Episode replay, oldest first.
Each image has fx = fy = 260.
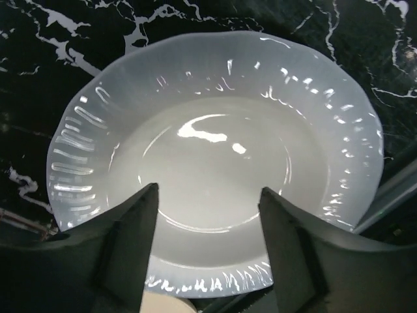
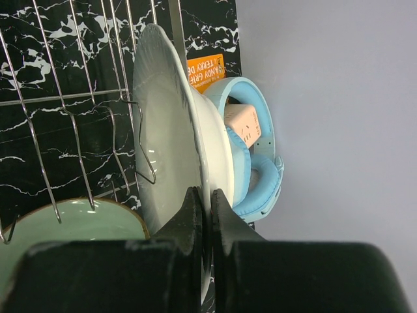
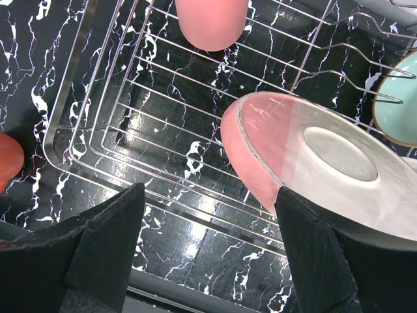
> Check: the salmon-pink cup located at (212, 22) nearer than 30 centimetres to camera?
Yes.
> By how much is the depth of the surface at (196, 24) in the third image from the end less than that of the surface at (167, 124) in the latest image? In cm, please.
19.4 centimetres.
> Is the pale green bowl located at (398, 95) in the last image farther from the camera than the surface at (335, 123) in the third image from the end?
Yes.
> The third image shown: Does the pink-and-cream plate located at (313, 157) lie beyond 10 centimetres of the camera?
Yes.
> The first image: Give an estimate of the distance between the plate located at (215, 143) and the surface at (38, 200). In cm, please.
14.9 centimetres.
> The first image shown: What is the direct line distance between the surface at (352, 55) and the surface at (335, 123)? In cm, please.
5.3 centimetres.
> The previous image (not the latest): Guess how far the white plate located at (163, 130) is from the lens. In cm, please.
21.9 centimetres.
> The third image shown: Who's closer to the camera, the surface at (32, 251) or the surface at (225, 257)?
The surface at (32, 251).
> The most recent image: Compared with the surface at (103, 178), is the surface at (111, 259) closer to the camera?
Yes.
